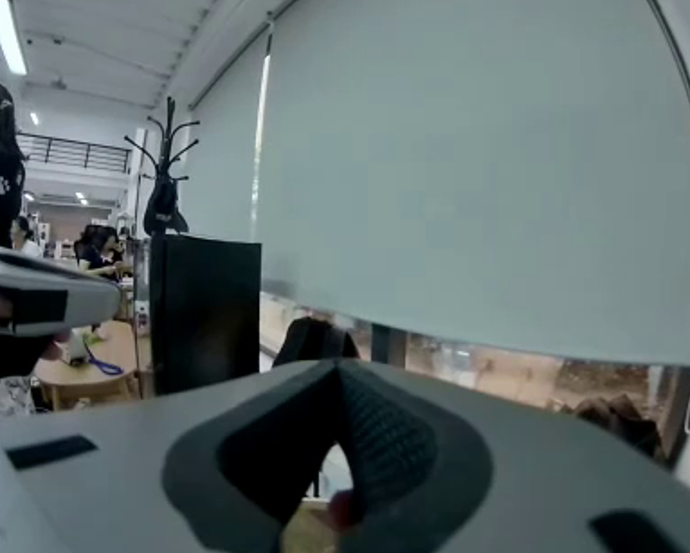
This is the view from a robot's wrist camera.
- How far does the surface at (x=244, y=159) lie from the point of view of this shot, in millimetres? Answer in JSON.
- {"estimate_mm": 1479}
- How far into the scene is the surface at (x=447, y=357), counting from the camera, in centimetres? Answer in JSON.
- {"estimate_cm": 111.2}
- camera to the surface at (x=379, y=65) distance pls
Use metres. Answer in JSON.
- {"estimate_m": 0.811}
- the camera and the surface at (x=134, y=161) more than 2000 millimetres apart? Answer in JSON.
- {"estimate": true}
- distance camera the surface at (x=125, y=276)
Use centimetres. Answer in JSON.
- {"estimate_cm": 206.4}
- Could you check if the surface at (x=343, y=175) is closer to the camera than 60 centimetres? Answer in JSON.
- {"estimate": false}
